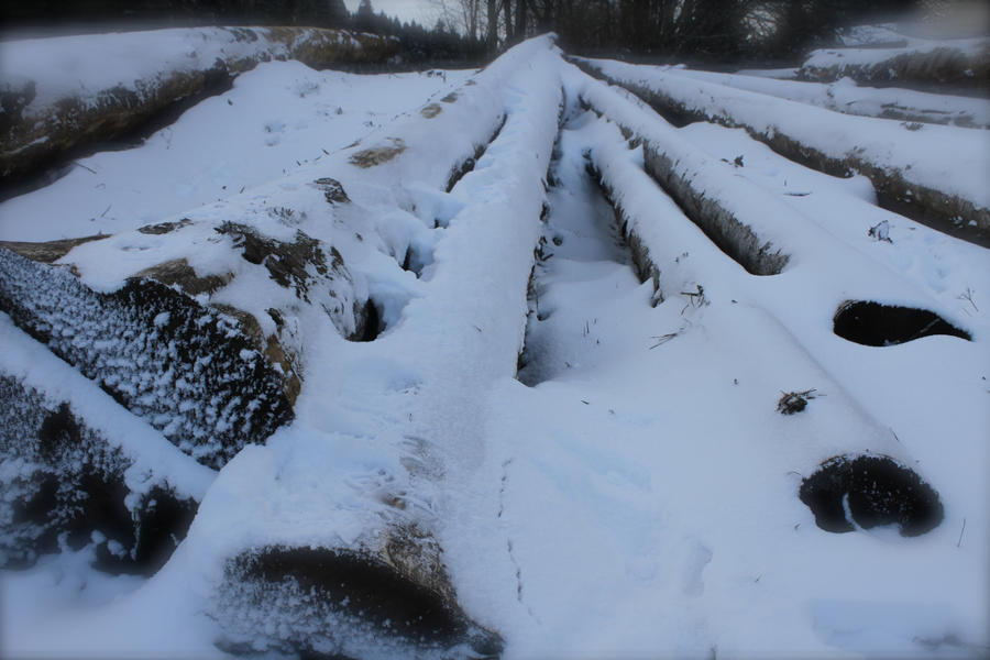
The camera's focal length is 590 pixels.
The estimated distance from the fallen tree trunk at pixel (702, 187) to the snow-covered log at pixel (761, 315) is 2.05m.
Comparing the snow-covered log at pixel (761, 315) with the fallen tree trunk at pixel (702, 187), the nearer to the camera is the snow-covered log.
